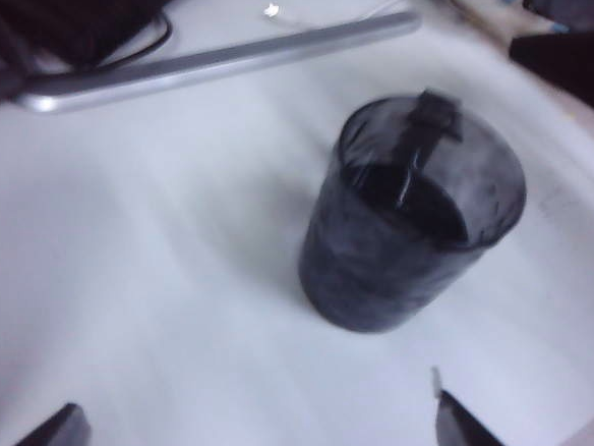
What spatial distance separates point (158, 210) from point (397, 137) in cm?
13.7

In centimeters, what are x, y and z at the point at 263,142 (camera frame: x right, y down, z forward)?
(-2.2, -5.3, 30.4)

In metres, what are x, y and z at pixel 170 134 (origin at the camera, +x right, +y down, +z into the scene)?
(-0.079, -0.055, 0.292)

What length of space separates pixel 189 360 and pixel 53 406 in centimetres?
5.8

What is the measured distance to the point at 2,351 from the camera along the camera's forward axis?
0.20 meters

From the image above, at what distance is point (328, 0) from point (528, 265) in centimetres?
27.8

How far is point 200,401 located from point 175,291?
0.184ft

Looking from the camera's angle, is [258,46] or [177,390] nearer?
[177,390]

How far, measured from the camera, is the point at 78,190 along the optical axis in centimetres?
25.7

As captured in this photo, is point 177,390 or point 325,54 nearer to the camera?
point 177,390

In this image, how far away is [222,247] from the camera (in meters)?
0.26

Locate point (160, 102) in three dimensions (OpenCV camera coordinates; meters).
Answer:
(-0.090, -0.079, 0.305)

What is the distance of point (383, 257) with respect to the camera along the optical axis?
0.18 meters

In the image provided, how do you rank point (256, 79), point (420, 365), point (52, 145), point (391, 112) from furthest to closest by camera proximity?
point (256, 79), point (52, 145), point (420, 365), point (391, 112)

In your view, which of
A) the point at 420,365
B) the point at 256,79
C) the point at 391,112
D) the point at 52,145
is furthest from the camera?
the point at 256,79

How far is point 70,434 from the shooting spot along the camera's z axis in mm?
91

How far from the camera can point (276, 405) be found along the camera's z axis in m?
0.21

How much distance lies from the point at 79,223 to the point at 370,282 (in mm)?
157

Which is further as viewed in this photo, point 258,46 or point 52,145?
point 258,46

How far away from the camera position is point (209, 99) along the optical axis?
12.43 inches

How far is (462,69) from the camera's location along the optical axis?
393mm

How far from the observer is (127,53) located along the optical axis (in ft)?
1.05

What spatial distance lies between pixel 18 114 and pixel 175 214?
0.11m
